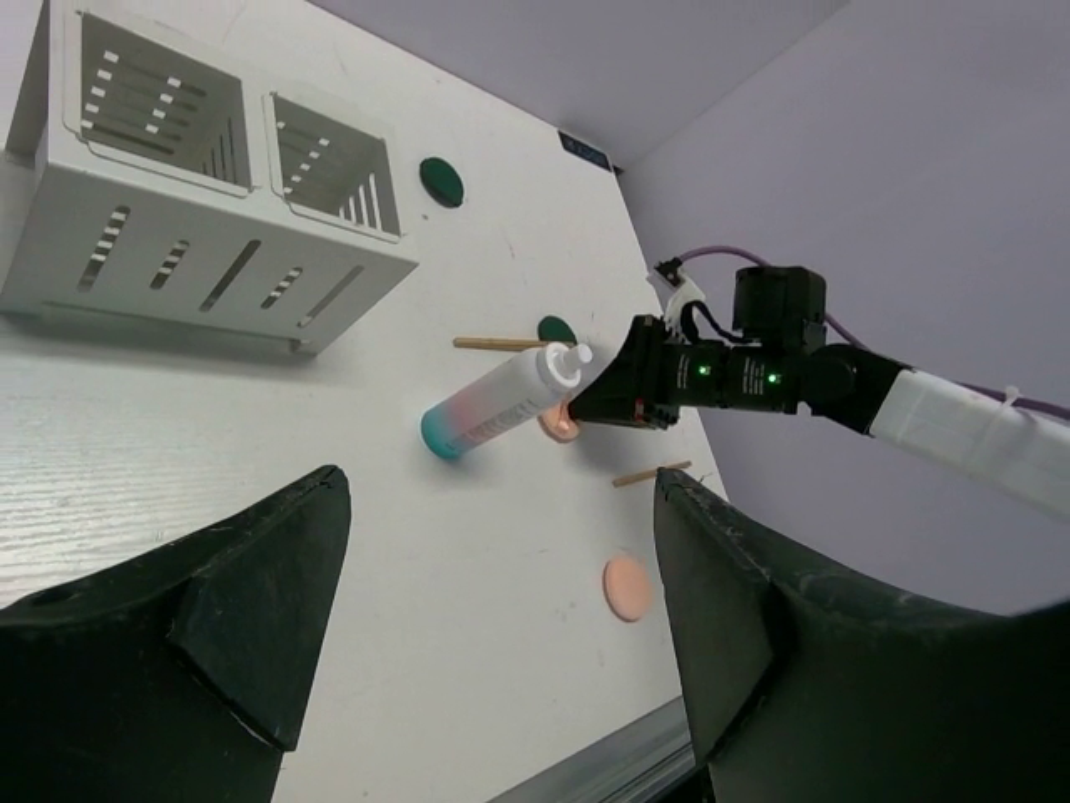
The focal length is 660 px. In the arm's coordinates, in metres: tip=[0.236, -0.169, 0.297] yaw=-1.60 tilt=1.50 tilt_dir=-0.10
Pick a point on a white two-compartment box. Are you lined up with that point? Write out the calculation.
White two-compartment box: at (201, 218)
Going straight down, the gripper lands at: (112, 669)
Gap right in the picture ≈ -0.054 m (measured parallel to the ground, though from here the point appears right of the landing spot)
Gap up in the picture ≈ 0.181 m
Picture right, in the arm's axes = (cos(yaw), sin(yaw)) = (cos(-1.60), sin(-1.60)) = (-0.029, -1.000)
Picture up, in the arm's axes = (-sin(yaw), cos(yaw)) = (1.000, -0.029)
Move = gap right · picture right + gap up · picture up = -0.054 · (-0.029, -1.000) + 0.181 · (1.000, -0.029) = (0.183, 0.049) m
Target = tip + move = (0.236, -0.169) + (0.183, 0.049) = (0.419, -0.120) m
Length of the move = √(0.183² + 0.049²) = 0.189 m
Lined up (within 0.02 m)? 0.189 ≥ 0.02, so no
